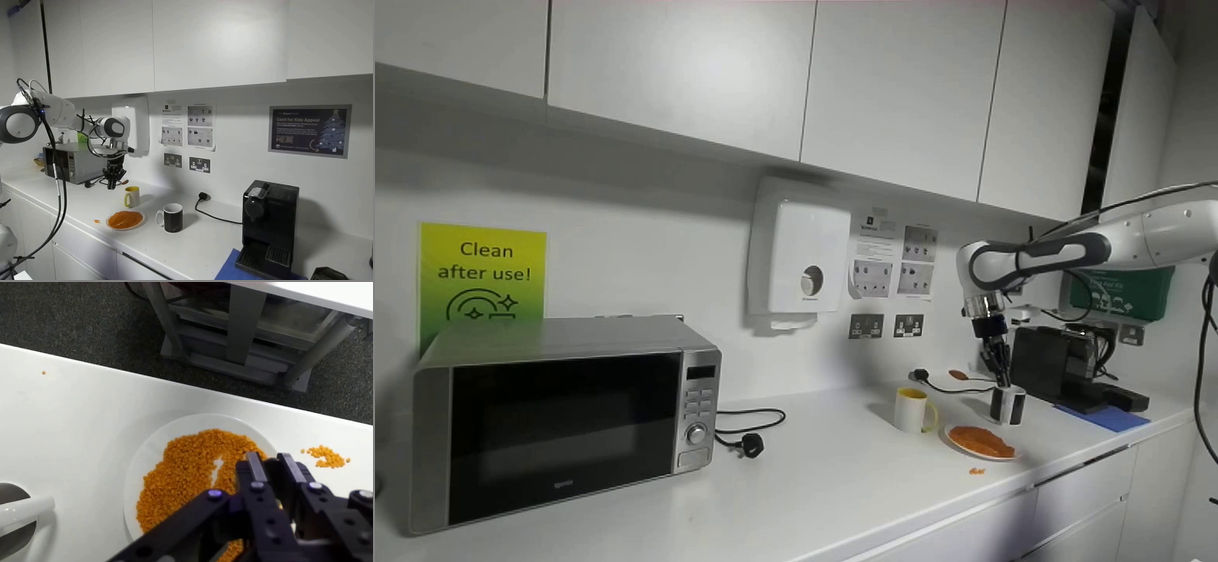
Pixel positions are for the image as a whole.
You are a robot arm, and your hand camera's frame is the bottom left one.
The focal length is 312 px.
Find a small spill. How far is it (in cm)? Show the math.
Location: (328, 457)
Endpoints: (319, 466), (329, 448)
Span in the image = √((329 − 319)² + (466 − 448)²) = 21 px
Physical span ≈ 2.4 cm
Distance from the camera = focal length × physical span / span in the image = 312 × 2.4 / 21 = 35.7 cm
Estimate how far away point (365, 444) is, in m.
0.357
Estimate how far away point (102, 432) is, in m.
0.364
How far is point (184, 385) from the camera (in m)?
0.365
